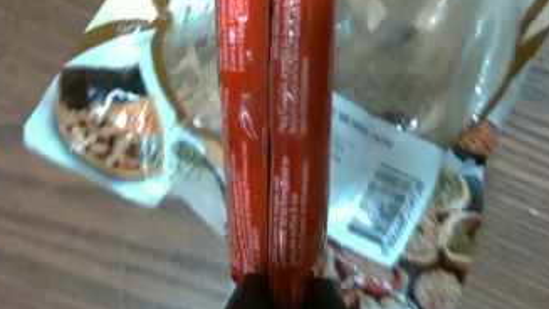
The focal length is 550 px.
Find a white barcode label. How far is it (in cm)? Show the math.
Pixel: (385, 160)
Opposite edges: (336, 239), (392, 127)
Size in the image = √((392 - 336)² + (239 - 127)²) = 125 px
True size ≈ 3.8 cm
Depth = focal length × true size / size in the image = 550 × 3.8 / 125 = 16.7 cm
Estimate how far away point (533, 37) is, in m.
0.17
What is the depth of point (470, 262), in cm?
18.1
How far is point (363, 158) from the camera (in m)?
0.16
